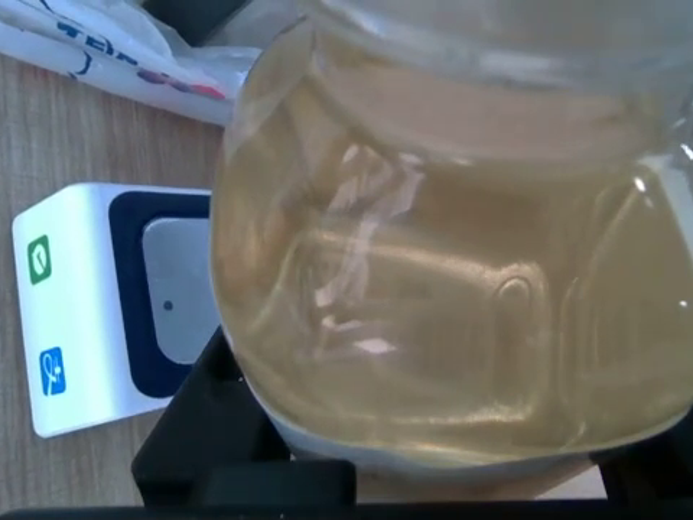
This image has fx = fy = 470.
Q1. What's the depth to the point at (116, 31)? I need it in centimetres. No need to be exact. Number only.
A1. 24

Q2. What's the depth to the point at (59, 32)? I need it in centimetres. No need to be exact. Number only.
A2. 24

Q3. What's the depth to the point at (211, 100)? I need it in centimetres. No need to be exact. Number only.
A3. 28

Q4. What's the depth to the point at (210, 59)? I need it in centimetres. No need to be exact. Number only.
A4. 29

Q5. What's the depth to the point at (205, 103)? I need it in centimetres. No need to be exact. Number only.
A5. 29

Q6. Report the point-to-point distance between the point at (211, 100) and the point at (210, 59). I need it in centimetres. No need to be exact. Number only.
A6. 3

